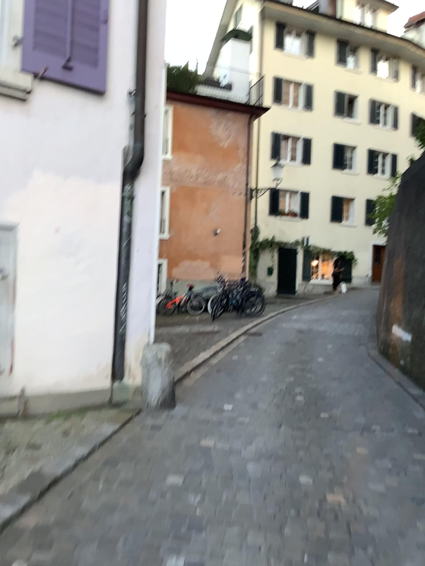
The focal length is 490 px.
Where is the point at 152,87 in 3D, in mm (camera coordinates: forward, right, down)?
(4332, -536, -1753)

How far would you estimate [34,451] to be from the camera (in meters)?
3.11

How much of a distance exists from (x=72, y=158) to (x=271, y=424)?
2715mm

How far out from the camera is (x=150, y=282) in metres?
4.31

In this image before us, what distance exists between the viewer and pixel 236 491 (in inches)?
110

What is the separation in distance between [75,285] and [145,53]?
215 centimetres

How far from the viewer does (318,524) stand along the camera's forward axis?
2.50 m

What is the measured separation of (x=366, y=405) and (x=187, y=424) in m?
1.84

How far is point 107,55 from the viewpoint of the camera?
4047 millimetres

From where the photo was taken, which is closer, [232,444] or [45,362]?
[232,444]

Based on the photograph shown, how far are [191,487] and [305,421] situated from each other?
162 cm

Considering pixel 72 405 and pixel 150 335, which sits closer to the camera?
pixel 72 405

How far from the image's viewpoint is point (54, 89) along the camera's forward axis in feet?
12.5

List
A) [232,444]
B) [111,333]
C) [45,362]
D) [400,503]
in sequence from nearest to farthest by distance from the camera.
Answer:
[400,503] → [232,444] → [45,362] → [111,333]

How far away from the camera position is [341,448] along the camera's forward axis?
141 inches

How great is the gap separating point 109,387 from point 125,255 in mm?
1133

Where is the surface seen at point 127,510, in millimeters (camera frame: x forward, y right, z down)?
(2503, -436, 1169)

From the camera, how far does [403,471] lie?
127 inches

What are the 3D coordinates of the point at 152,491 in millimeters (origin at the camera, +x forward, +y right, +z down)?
(2734, -336, 1175)

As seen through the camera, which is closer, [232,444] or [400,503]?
[400,503]

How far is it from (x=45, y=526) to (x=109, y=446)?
102cm

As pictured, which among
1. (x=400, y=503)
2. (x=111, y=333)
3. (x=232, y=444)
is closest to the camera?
(x=400, y=503)

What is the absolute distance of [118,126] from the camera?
13.6 ft
